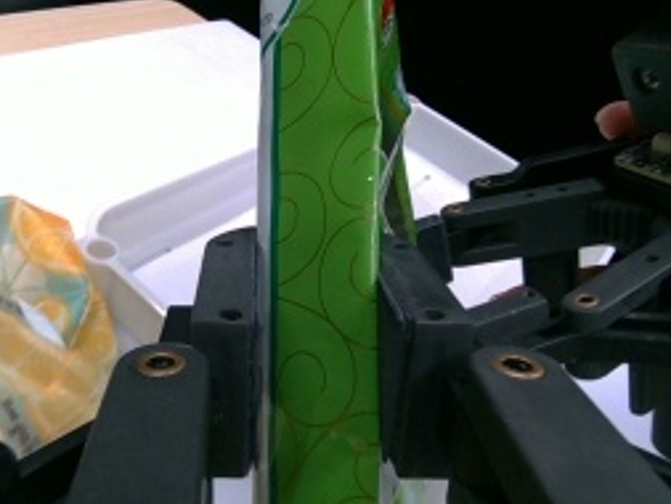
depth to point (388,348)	86 millimetres
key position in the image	Not in this picture
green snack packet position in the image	(327,293)
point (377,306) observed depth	89 millimetres
